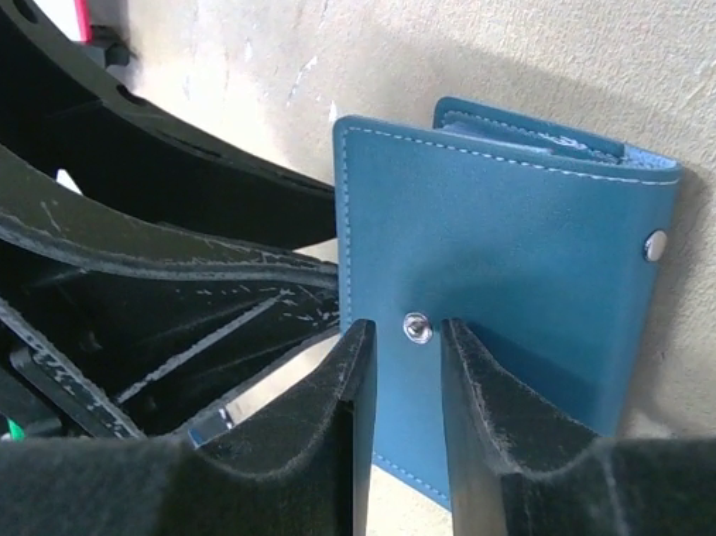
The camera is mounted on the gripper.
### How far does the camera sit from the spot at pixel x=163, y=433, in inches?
Approximately 6.9 inches

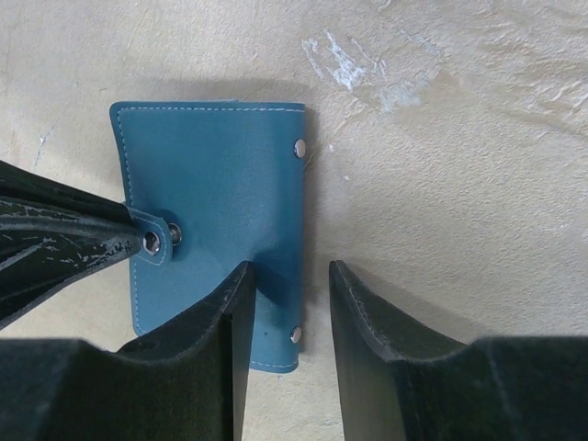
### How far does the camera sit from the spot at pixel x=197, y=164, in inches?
Approximately 6.0 inches

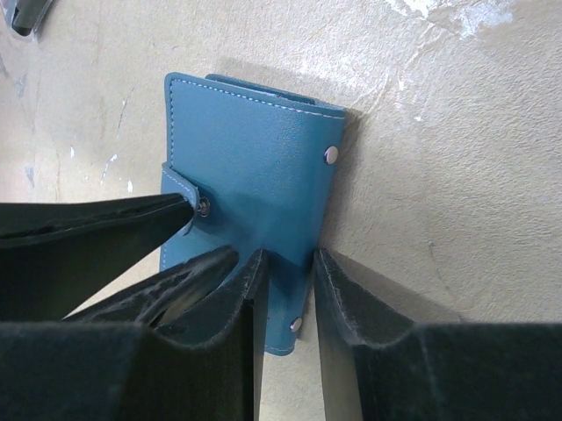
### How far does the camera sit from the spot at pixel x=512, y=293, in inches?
Approximately 4.4 inches

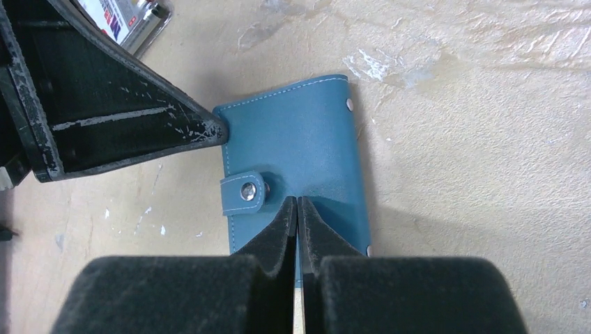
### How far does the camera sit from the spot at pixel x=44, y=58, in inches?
Approximately 4.7 inches

